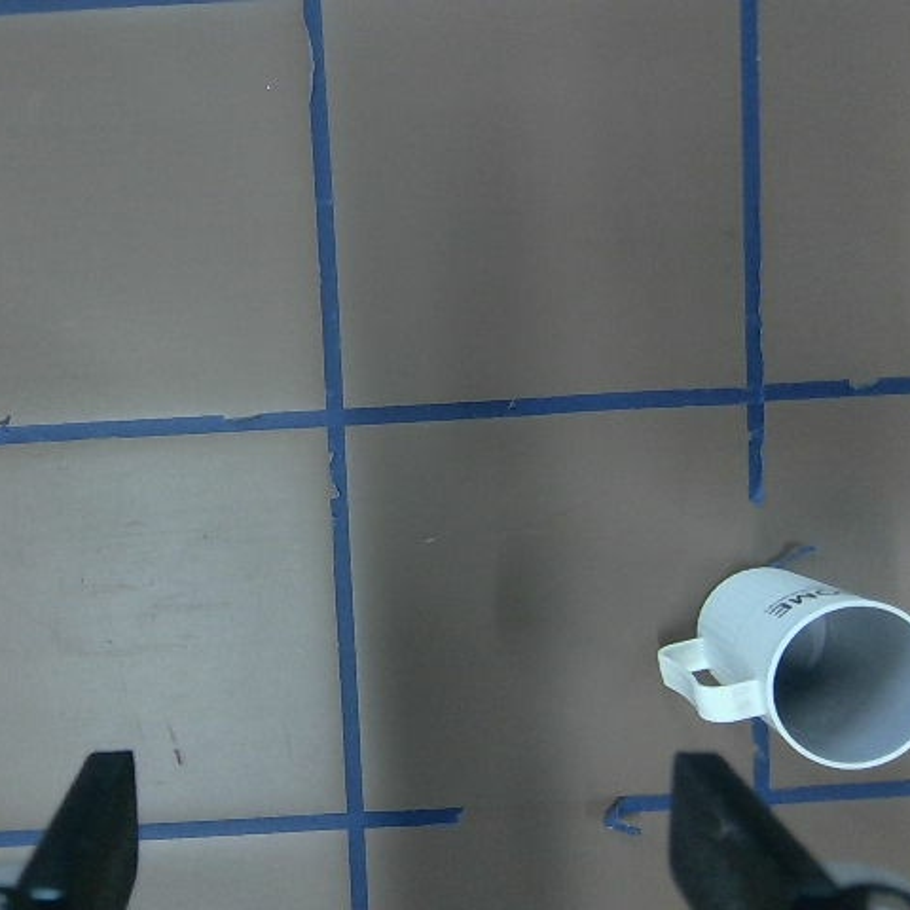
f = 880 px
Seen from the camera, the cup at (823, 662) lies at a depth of 500 millimeters.
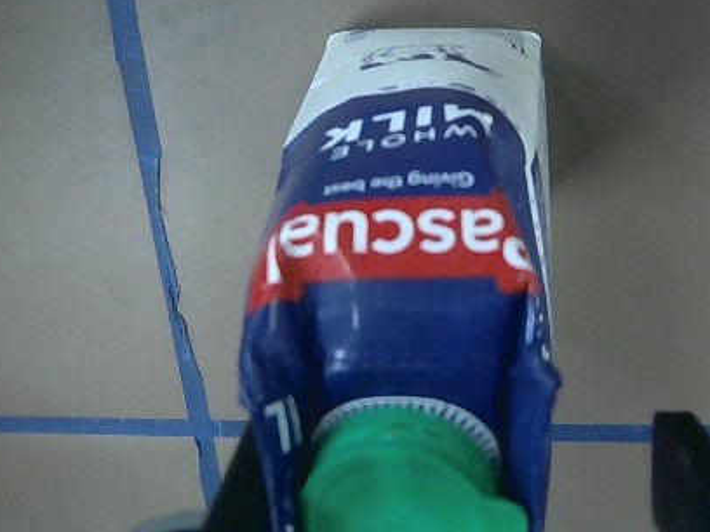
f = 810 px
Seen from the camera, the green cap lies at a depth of 120 millimeters.
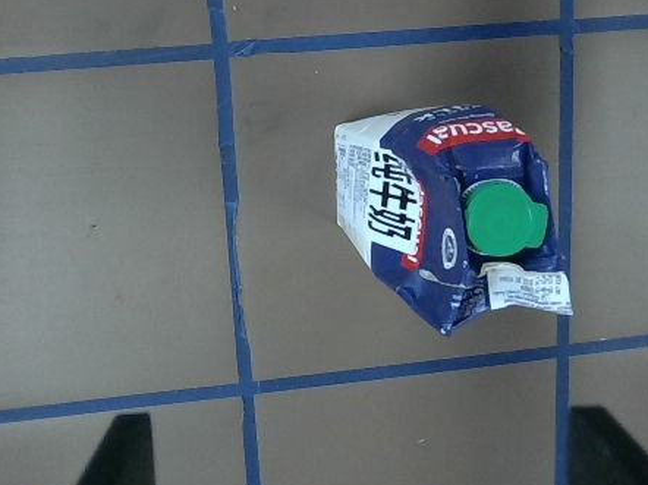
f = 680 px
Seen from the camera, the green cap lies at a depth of 284 millimeters.
